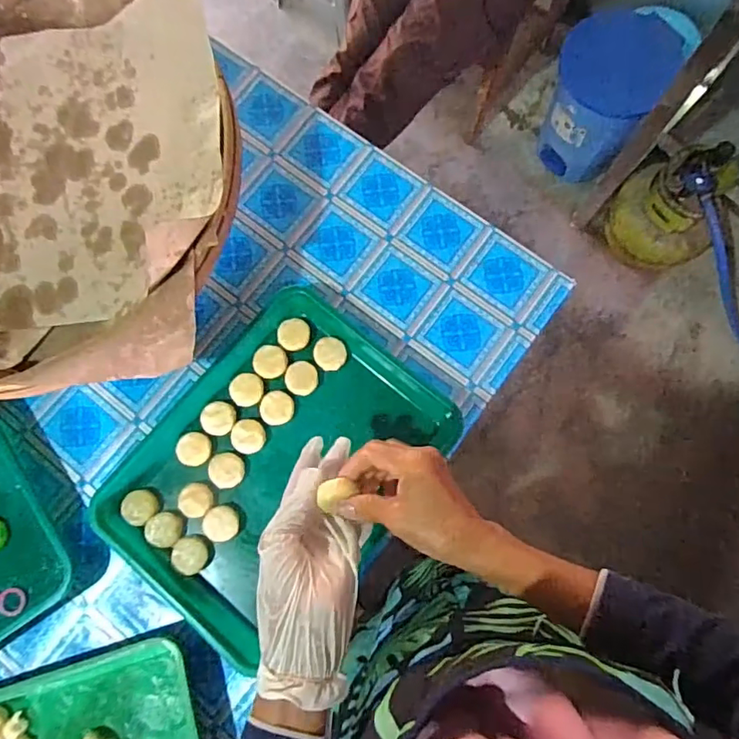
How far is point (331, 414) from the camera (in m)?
0.612
